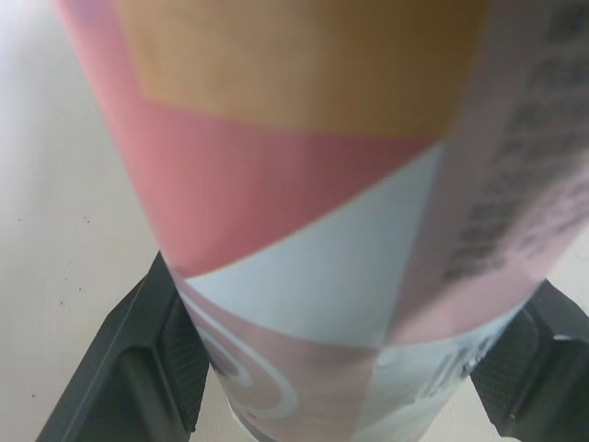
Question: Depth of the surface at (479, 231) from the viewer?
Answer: 4.7 cm

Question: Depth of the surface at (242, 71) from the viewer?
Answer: 3.7 cm

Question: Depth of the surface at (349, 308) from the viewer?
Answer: 5.5 cm

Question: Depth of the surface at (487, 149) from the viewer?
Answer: 4.0 cm

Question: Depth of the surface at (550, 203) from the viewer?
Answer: 4.7 cm

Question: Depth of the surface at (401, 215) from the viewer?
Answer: 4.4 cm

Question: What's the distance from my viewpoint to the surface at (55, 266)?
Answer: 12.4 cm

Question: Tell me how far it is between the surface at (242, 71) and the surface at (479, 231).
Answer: 3.5 cm

